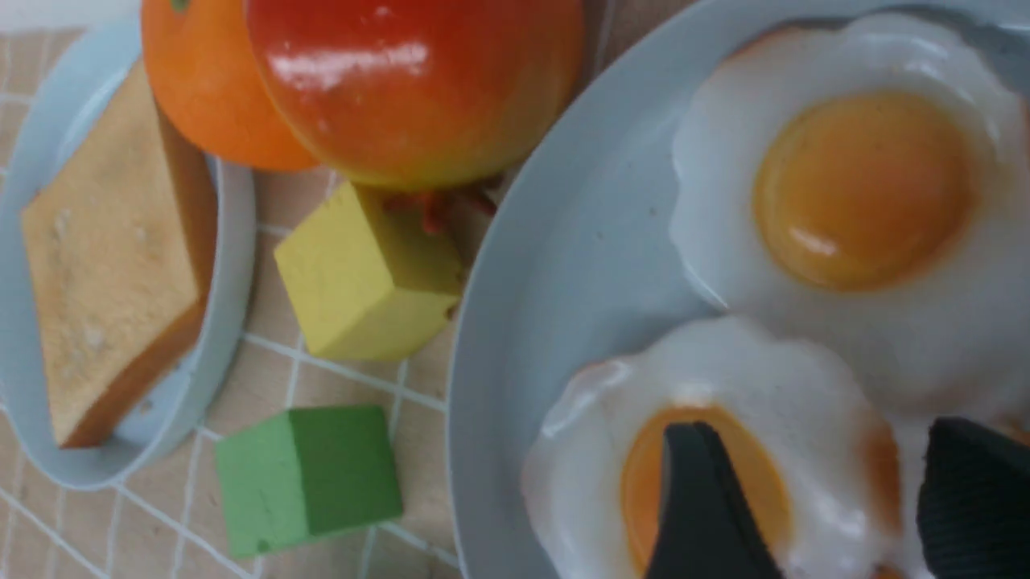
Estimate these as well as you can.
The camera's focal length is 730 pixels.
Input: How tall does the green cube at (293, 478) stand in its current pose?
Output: It's 0.036 meters tall.
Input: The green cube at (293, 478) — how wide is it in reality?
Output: roughly 0.049 meters
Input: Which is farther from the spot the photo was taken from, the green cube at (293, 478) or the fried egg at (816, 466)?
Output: The green cube.
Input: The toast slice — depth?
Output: 0.290 meters, roughly.
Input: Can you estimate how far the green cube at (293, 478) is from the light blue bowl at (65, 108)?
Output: Roughly 0.250 meters in a straight line.
